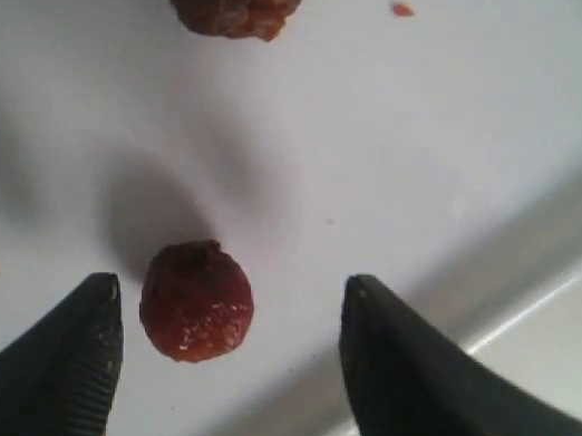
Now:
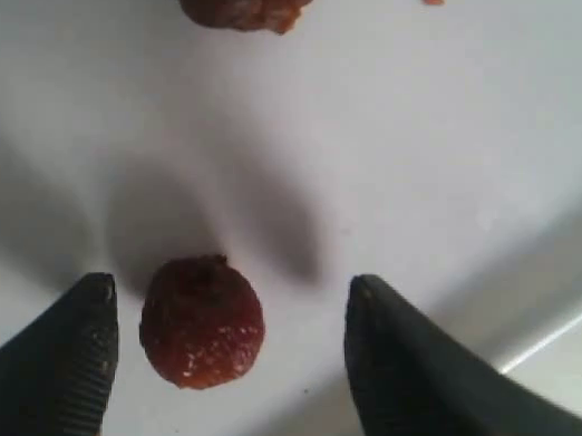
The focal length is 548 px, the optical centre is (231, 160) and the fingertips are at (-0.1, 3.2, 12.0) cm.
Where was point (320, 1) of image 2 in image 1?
[303, 11]
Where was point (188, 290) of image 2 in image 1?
[184, 272]
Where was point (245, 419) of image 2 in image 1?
[237, 395]
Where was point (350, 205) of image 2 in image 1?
[331, 197]
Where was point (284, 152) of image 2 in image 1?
[271, 148]
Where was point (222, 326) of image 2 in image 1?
[215, 303]
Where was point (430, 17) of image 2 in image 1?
[402, 27]
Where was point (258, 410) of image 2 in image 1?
[248, 387]
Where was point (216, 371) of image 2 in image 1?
[210, 345]
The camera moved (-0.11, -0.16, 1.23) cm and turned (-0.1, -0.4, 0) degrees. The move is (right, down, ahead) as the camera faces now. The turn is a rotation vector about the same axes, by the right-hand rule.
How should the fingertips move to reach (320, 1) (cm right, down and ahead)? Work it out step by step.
Match in image 1: (303, 11)
Lens distortion: small
Corrected for the turn = (303, 11) rotated by (0.1, 0.4, 0) degrees = (307, 10)
Disparity in x = 307 − 320 = -13 px
Pixels from centre = 307 − 231 = 76 px
Depth = (focal length × move right − pixels from centre × move ahead) / disparity = (548 × (-0.11) − 76 × 1.23) / (-13) = (-60.28 − 93.48) / (-13) = -153.76 / (-13) = 11.8 cm
Right of the camera = (x − centre x) × depth / focal length = (320 − 231) × 11.8 / 548 = 1.9 cm
Down from the camera = (y − centre y) × depth / focal length = (1 − 160) × 11.8 / 548 = -3.4 cm
Offset = (right, down, depth) − fingertips = (1.9, -3.4, 11.8) − (-0.1, 3.2, 12.0) = (2.0, -6.6, -0.2) cm
Between the fingers? no
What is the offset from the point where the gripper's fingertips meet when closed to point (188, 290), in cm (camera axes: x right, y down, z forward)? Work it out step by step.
Match in image 1: (184, 272)
Lens distortion: small
Corrected for the turn = (184, 272) rotated by (0.1, 0.4, 0) degrees = (188, 271)
Disparity in y = 271 − 290 = -19 px
Pixels from centre = 271 − 160 = 111 px
Depth = (focal length × move down − pixels from centre × move ahead) / disparity = (548 × (-0.16) − 111 × 1.23) / (-19) = (-87.68 − 136.53) / (-19) = -224.21 / (-19) = 11.8 cm
Right of the camera = (x − centre x) × depth / focal length = (188 − 231) × 11.8 / 548 = -0.9 cm
Down from the camera = (y − centre y) × depth / focal length = (290 − 160) × 11.8 / 548 = 2.8 cm
Offset = (right, down, depth) − fingertips = (-0.9, 2.8, 11.8) − (-0.1, 3.2, 12.0) = (-0.8, -0.4, -0.2) cm
Between the fingers? yes
